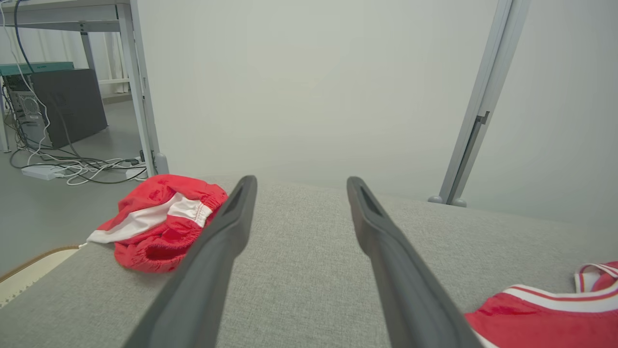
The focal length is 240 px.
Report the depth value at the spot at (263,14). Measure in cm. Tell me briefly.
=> The camera is separated from the spot at (263,14) by 62.5 centimetres.
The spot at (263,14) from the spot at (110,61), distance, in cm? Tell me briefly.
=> Taking depth into account, the spot at (263,14) and the spot at (110,61) are 337.7 centimetres apart.
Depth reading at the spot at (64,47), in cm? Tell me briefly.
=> The distance between the lens and the spot at (64,47) is 222.6 centimetres.
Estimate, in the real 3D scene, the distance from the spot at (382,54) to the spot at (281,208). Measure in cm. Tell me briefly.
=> Measured point to point, the spot at (382,54) and the spot at (281,208) are 48.1 centimetres apart.
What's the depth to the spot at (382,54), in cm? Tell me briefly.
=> The range from the camera to the spot at (382,54) is 60.2 centimetres.
